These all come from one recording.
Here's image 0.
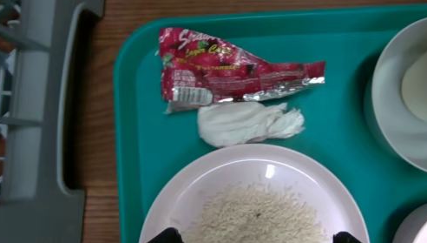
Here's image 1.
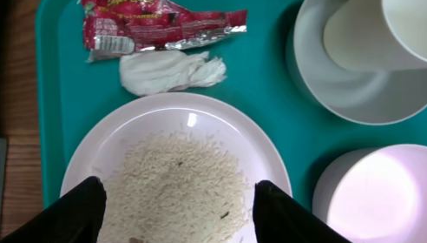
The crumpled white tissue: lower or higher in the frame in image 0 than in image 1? lower
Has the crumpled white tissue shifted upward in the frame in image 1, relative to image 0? yes
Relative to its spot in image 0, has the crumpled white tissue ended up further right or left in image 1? left
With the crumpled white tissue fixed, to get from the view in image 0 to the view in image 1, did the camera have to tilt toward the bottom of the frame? yes
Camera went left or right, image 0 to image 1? right
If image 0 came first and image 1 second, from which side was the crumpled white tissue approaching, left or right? right
